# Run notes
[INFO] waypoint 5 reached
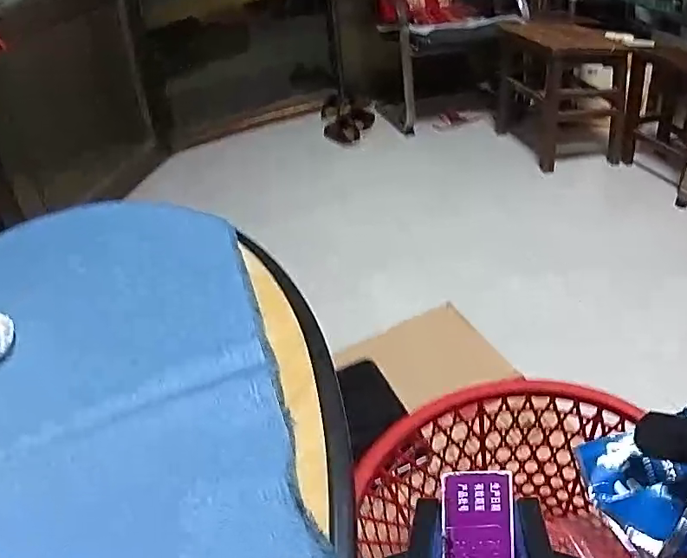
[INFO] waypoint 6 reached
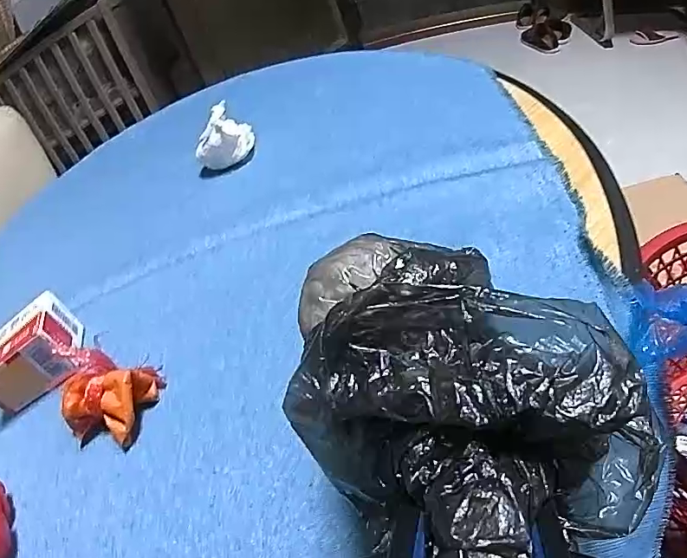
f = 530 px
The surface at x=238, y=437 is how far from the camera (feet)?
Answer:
0.8 feet
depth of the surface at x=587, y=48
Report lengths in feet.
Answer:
6.2 feet
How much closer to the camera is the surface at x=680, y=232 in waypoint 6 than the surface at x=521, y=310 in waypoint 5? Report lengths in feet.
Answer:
3.0 feet
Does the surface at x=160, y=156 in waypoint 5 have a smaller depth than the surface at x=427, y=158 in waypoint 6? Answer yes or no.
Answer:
no
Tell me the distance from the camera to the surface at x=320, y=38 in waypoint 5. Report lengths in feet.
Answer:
8.5 feet
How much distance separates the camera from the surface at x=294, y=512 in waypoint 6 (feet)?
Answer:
0.7 feet
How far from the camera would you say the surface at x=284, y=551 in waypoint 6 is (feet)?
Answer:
0.7 feet
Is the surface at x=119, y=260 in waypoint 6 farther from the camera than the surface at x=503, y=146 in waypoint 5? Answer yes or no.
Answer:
no
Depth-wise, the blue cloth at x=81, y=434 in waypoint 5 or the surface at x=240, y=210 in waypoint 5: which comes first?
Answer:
the blue cloth at x=81, y=434 in waypoint 5
